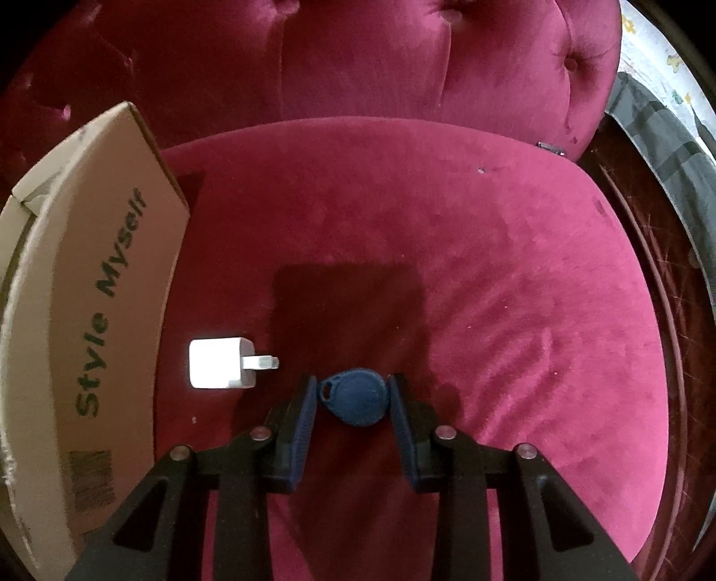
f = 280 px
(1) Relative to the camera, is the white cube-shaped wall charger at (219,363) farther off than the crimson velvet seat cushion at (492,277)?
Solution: No
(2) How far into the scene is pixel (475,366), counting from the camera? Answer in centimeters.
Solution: 15.3 cm
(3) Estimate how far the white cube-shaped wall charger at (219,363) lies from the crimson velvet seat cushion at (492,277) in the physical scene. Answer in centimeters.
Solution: 17.6 cm
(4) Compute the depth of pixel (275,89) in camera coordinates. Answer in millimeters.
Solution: 222 mm
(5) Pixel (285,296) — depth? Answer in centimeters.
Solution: 16.5 cm
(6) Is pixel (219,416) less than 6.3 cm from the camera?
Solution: No
